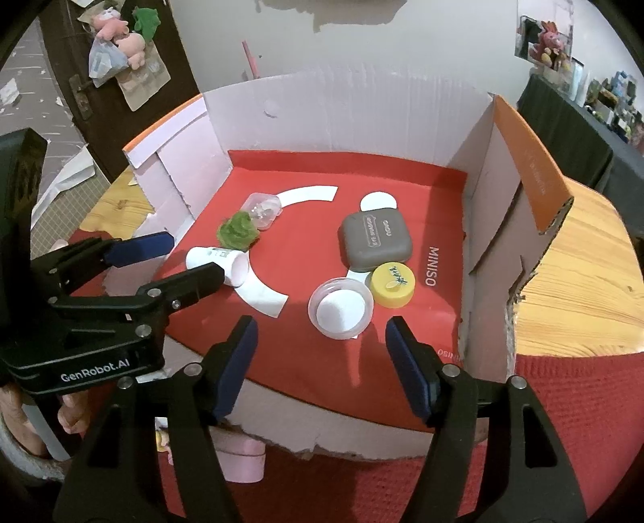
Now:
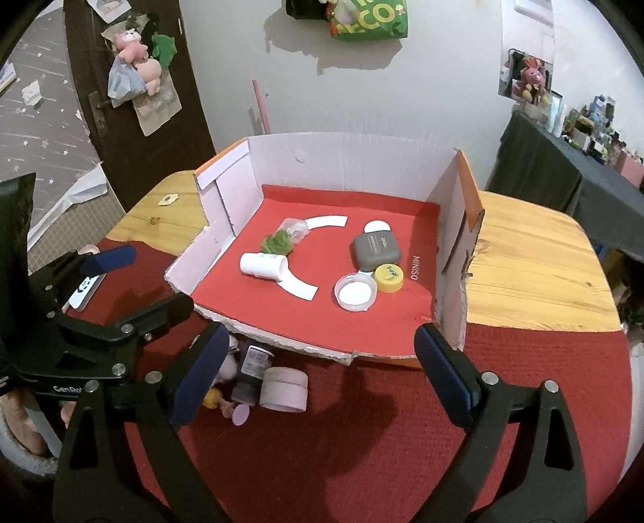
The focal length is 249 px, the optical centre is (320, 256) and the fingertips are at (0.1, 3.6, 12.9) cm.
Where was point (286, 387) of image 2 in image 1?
[231, 459]
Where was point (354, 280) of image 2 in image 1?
[341, 287]
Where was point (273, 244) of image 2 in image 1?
[228, 233]
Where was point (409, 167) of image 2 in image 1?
[423, 117]
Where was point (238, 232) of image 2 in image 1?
[198, 214]
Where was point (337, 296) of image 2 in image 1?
[314, 312]
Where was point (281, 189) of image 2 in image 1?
[251, 154]
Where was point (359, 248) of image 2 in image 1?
[350, 237]
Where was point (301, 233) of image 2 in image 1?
[272, 212]
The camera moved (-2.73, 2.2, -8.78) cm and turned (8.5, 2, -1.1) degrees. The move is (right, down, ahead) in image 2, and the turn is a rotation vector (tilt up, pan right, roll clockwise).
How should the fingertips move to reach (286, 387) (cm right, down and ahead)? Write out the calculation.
Same point in image 1: (231, 459)
Lens distortion: too large to triangulate
Depth by eye: about 16.1 cm
Right of the camera: about -2.5 cm
Down from the camera: about 9.5 cm
From the fingertips = (right, down, depth) - fingertips = (-2.5, 9.5, 16.1) - (0.1, 3.6, 12.9) = (-2.6, 5.9, 3.2) cm
Between the fingers? no
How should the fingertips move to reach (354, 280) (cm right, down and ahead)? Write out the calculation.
Same point in image 1: (341, 287)
Lens distortion: small
Without the rotation = (341, 287) rotated by (-8.5, -2, 1.1) degrees = (332, 326)
Shift in y = 326 - 280 = 46 px
Pixels from centre = 326 - 256 = 70 px
Depth = (focal length * move down - pixels from centre * move ahead) / shift = (249 * 2.2 - 70 * (-8.78)) / 46 = (547.8 - (-614.6)) / 46 = 1162.4 / 46 = 25.3 cm
Right of the camera = (x - centre x) * depth / focal length = (354 - 320) * 25.3 / 249 = 3.5 cm
Down from the camera = (y - centre y) * depth / focal length = (280 - 256) * 25.3 / 249 = 2.4 cm
From the fingertips = (right, down, depth) - fingertips = (3.5, 2.4, 25.3) - (0.1, 3.6, 12.9) = (3.4, -1.2, 12.4) cm
Between the fingers? no
